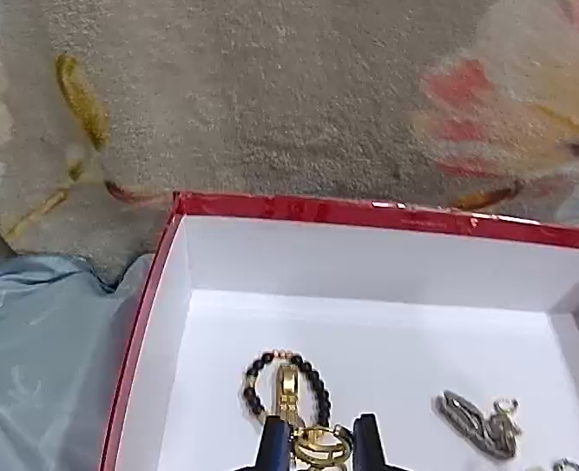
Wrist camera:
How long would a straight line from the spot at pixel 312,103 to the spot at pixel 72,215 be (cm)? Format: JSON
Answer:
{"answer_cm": 20.1}
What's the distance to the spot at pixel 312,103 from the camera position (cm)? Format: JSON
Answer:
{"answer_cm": 33.6}
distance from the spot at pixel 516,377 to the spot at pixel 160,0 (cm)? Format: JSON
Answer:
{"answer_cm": 34.5}
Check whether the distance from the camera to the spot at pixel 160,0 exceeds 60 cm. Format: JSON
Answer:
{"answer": false}
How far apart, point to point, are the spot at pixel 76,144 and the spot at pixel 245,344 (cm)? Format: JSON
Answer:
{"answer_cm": 18.2}
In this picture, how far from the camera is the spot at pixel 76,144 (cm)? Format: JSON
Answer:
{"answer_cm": 34.6}
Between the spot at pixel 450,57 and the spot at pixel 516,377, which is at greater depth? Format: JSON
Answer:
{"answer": "spot at pixel 516,377"}
